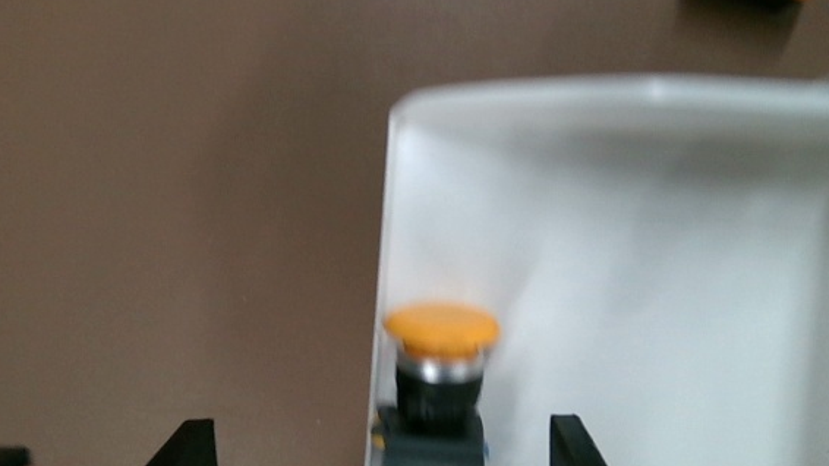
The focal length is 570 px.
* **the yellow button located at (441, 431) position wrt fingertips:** Right: 2.0 centimeters; down: 3.5 centimeters; forward: 6.6 centimeters.
